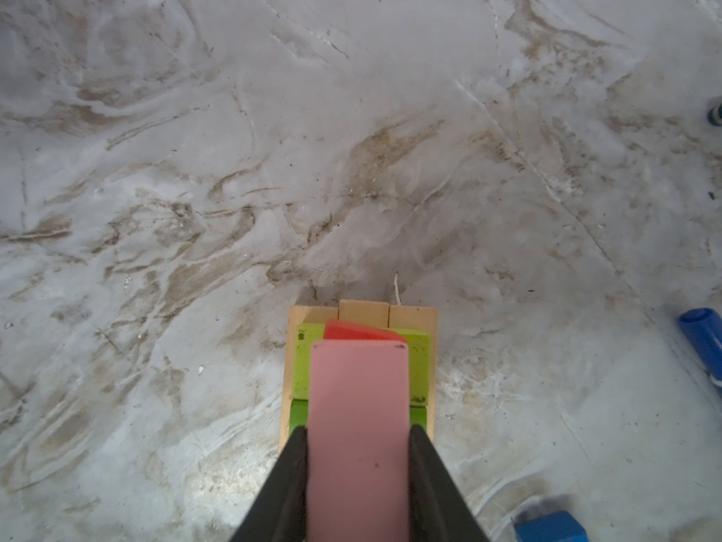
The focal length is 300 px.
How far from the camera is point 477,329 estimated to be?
0.546 ft

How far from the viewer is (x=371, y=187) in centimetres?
16.9

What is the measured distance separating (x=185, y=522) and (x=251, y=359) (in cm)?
8.3

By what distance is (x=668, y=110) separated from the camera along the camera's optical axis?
0.581ft

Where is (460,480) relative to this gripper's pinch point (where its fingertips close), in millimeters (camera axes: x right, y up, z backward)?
(54, -53, -67)

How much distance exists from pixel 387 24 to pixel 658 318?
0.711 ft

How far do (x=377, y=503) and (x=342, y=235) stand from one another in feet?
0.377

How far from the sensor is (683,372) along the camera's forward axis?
0.169 meters

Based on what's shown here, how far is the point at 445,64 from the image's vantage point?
175 mm

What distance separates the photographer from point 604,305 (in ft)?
0.556

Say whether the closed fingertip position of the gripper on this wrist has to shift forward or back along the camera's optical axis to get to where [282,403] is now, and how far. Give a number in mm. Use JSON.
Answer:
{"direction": "forward", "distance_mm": 55}

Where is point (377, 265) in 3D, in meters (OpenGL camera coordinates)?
(0.009, 0.003, -0.167)

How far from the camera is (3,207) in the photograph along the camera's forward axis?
16.2cm

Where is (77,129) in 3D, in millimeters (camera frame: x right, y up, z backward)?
(-157, 73, -166)

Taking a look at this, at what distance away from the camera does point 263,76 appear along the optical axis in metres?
0.171

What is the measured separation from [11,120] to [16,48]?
3.9 cm

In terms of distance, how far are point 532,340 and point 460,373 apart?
0.142 feet

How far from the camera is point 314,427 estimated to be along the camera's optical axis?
0.285 ft

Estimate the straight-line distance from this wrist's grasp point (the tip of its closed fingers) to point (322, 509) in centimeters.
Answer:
1.8

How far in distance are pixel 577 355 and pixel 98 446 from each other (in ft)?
0.843

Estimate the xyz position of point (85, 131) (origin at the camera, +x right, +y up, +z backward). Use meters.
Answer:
(-0.152, 0.072, -0.166)

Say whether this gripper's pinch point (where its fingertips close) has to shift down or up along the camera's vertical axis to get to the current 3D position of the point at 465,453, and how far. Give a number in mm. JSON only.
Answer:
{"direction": "down", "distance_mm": 41}
